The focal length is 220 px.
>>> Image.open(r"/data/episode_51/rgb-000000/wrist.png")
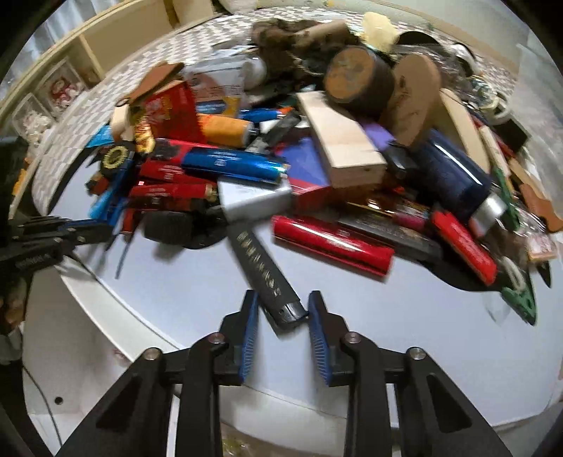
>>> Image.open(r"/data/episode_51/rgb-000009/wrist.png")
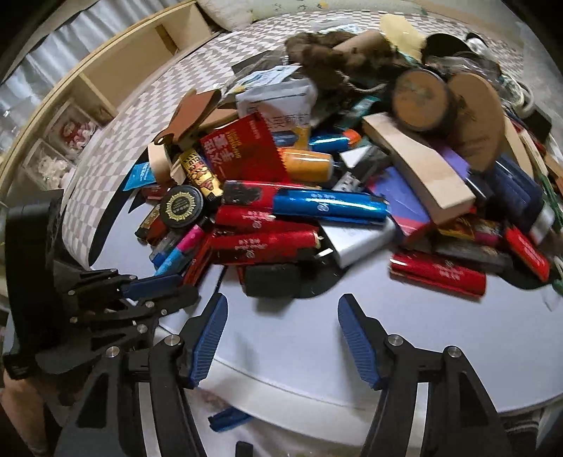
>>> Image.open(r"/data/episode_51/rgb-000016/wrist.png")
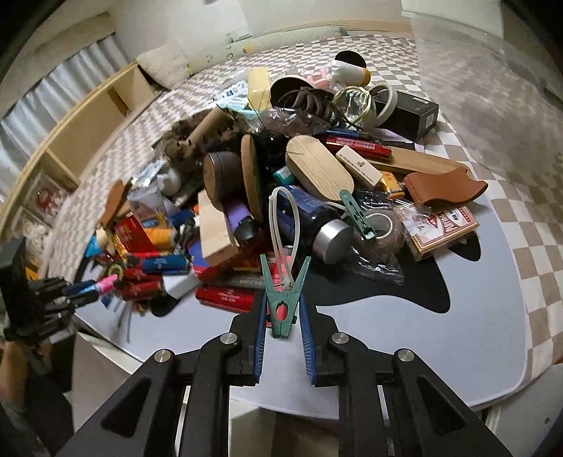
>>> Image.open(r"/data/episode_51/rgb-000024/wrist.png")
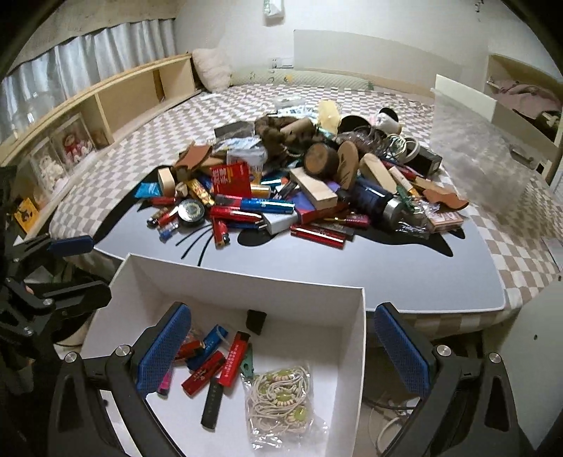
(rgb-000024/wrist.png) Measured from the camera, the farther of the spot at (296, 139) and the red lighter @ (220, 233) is the spot at (296, 139).
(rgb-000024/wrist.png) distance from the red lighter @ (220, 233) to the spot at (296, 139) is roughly 23 centimetres
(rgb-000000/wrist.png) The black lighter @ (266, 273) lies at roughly 12 centimetres from the camera.
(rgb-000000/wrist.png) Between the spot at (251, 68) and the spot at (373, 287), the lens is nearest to the spot at (373, 287).
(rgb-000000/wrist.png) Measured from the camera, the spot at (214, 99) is 18 centimetres away.
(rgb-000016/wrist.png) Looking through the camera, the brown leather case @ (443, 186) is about 18 centimetres away.
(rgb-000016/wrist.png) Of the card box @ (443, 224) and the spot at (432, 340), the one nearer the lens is the spot at (432, 340).
